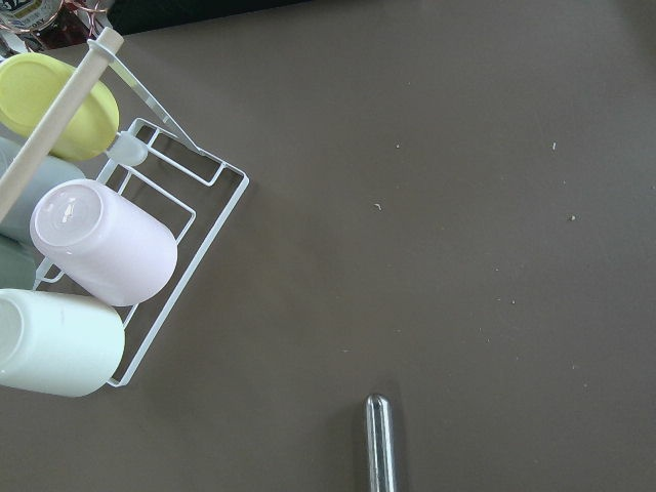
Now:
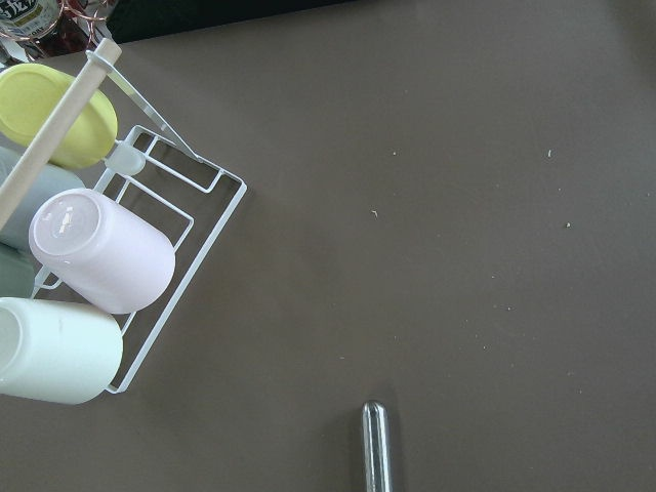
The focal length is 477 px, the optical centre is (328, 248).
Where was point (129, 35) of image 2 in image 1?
[130, 27]
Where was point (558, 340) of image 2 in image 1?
[562, 334]
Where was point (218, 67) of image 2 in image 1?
[220, 59]
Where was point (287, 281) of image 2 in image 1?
[290, 274]
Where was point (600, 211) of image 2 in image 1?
[605, 204]
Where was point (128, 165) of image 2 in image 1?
[130, 156]
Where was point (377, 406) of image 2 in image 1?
[381, 399]
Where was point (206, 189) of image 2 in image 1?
[208, 182]
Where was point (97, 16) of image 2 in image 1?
[98, 8]
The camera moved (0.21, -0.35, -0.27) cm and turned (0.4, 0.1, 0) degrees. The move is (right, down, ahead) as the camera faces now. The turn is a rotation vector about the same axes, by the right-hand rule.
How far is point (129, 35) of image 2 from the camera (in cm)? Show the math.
Same point in image 1: (130, 27)
Lens distortion: small
Without the rotation = (130, 27) rotated by (-0.4, -0.1, 0) degrees = (130, 31)
Disparity in y = 31 − 35 = -4 px, too small to triangulate
Estimated depth ≈ 51.2 cm
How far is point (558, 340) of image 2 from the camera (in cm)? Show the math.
Same point in image 1: (562, 334)
Lens distortion: small
Without the rotation = (562, 334) rotated by (-0.4, -0.1, 0) degrees = (561, 337)
Disparity in x = 561 − 558 = 3 px, too small to triangulate
Estimated depth ≈ 42.0 cm
